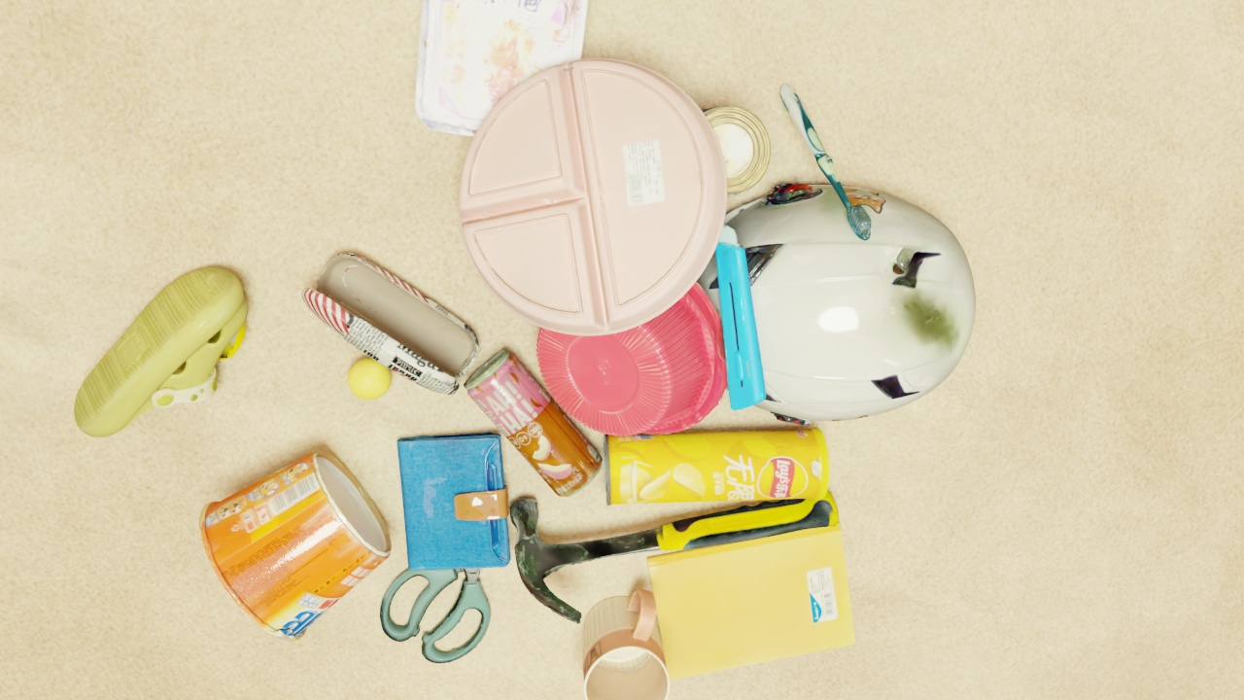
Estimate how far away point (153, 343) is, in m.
0.772
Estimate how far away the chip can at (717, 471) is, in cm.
87.0
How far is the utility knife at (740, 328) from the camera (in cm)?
74.6
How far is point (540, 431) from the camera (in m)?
0.825
